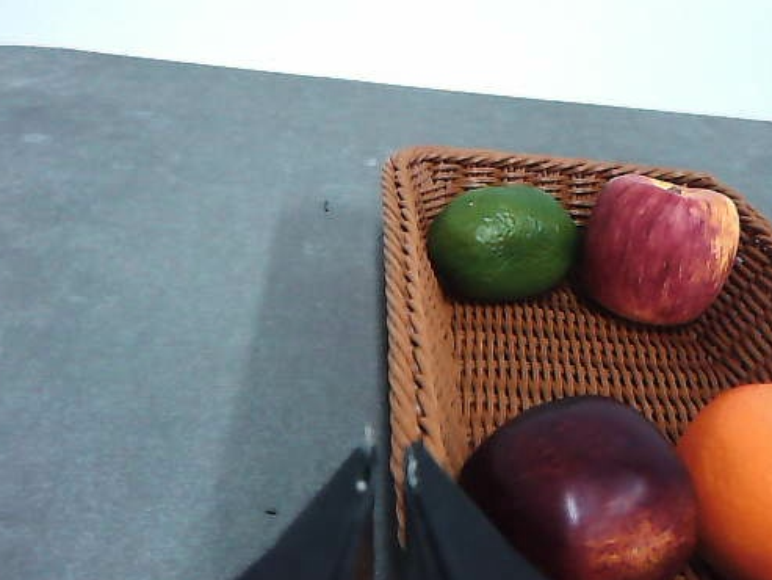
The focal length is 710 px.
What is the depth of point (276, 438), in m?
0.289
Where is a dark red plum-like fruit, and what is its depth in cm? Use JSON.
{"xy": [583, 493], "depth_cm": 19.2}
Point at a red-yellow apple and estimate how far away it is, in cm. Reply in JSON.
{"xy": [658, 250], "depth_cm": 32.9}
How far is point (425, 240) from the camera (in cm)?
36.2
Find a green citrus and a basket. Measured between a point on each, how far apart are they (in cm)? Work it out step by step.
Green citrus: pixel (505, 242), depth: about 33.7 cm
Basket: pixel (415, 314), depth: about 25.8 cm
Difference across the image: about 5.5 cm
Depth difference = 33.7 - 25.8 = 7.9 cm
Distance = sqrt(difference across the image^2 + depth difference^2) = sqrt(5.5^2 + 7.9^2) = 9.6 cm
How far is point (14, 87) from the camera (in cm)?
59.4
